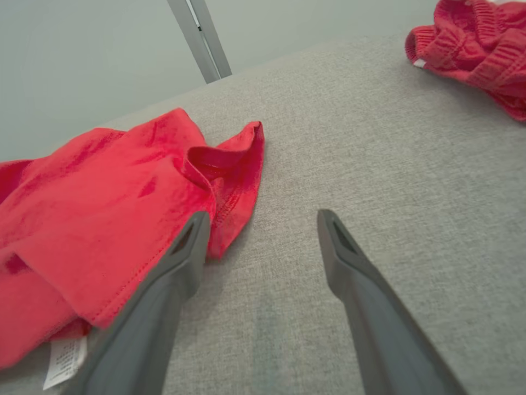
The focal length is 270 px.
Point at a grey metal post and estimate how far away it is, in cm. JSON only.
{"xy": [200, 38], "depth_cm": 64.2}
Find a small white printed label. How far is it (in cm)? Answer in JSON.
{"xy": [65, 359], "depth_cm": 15.3}
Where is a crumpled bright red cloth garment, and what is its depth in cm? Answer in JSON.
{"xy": [66, 208], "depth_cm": 20.8}
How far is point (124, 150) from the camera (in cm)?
25.9
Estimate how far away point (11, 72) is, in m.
0.66
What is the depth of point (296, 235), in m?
0.16
